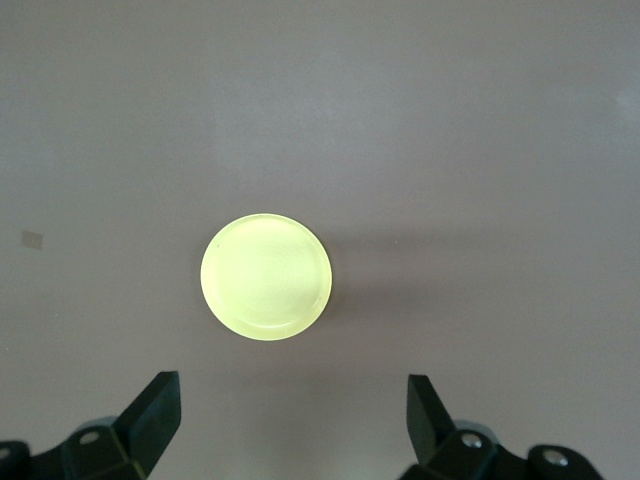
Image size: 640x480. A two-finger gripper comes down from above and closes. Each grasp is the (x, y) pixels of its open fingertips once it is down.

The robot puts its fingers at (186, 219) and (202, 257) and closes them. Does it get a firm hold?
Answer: No

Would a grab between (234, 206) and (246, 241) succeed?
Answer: Yes

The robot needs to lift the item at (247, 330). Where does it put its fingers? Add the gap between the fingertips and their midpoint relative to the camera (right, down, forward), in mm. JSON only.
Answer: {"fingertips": [[279, 317], [288, 339]], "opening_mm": 35, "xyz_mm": [-56, 129, 572]}

